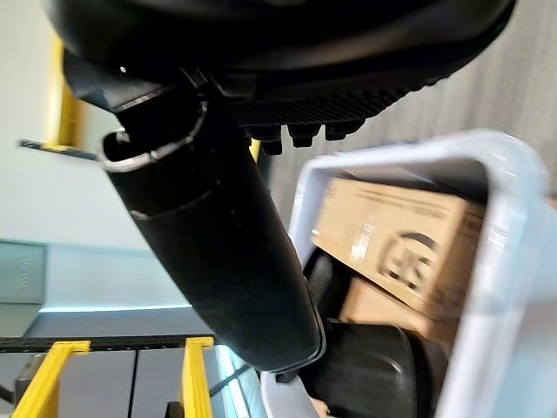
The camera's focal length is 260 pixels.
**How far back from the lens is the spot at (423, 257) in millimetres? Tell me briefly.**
About 305 millimetres from the camera.

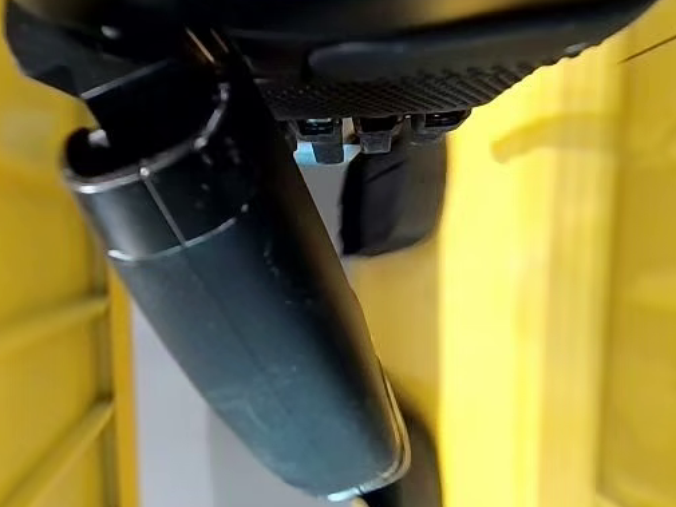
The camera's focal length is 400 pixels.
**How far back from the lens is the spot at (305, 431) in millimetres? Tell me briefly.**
About 74 millimetres from the camera.

